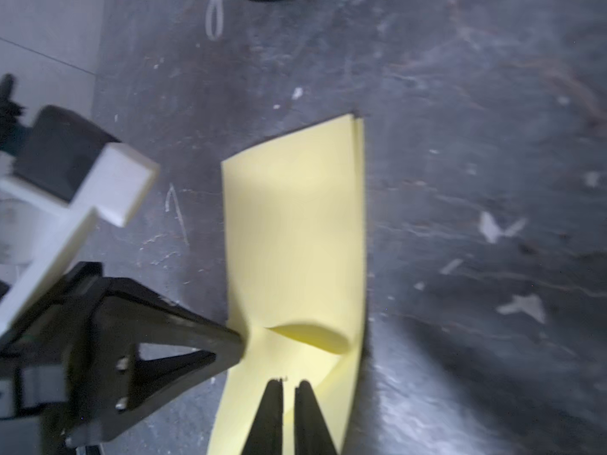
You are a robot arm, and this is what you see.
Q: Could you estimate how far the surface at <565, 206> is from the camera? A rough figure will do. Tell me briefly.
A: Its depth is about 0.09 metres.
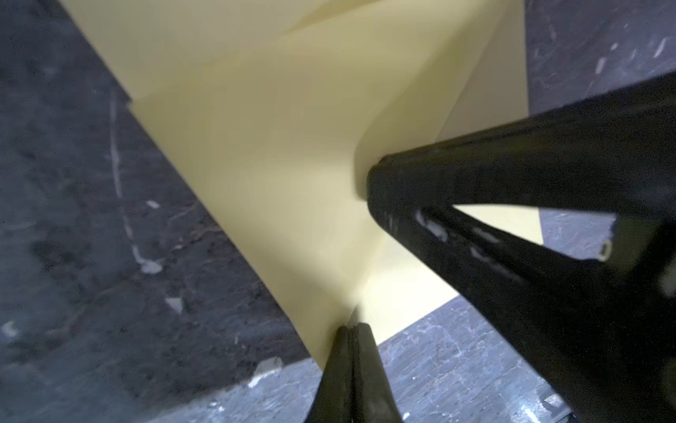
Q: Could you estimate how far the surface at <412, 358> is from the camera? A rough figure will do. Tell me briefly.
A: Its depth is about 0.12 metres.
